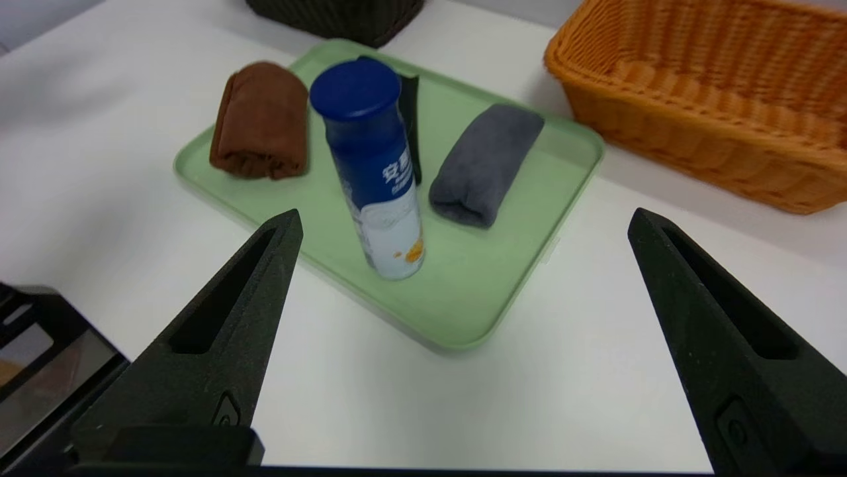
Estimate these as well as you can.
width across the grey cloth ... 5.9 cm
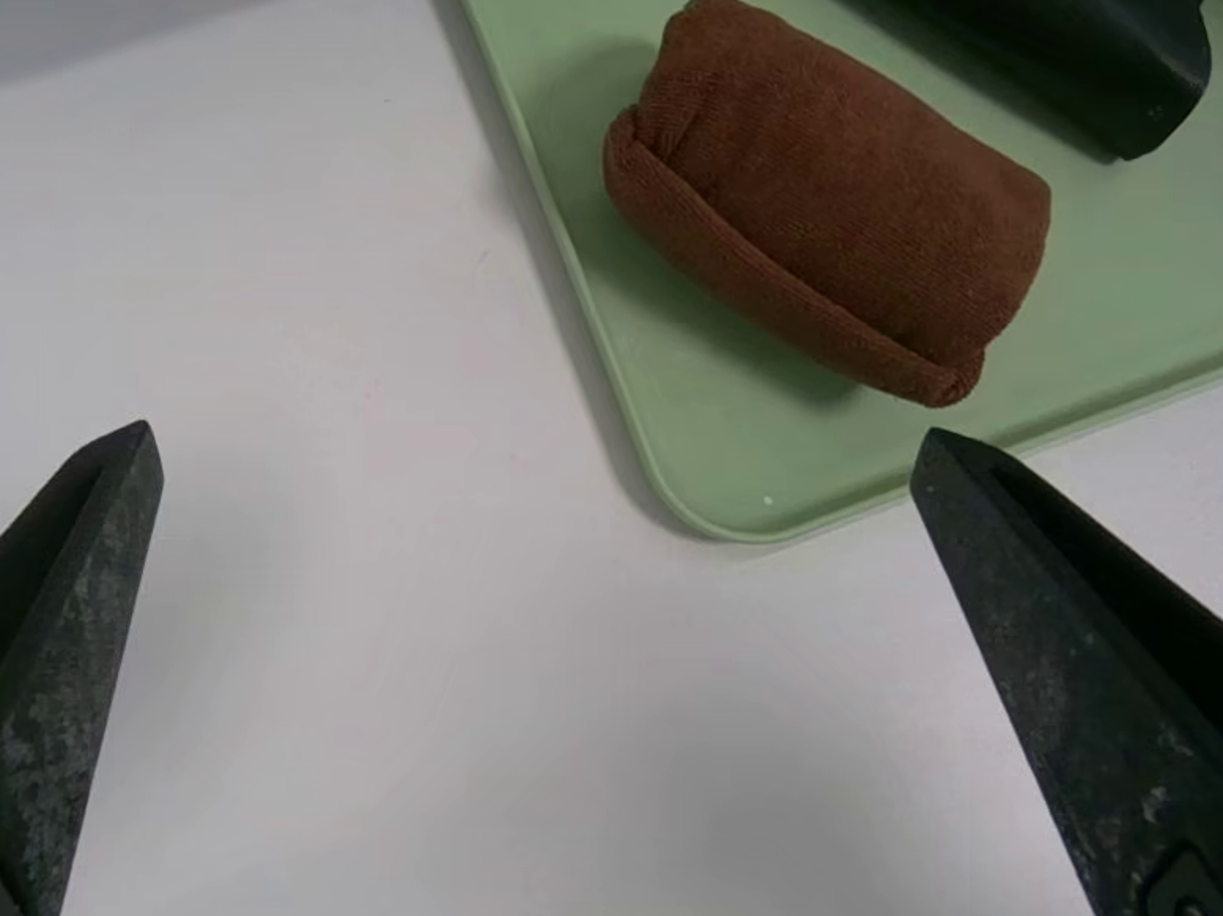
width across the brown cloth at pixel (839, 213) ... 7.1 cm
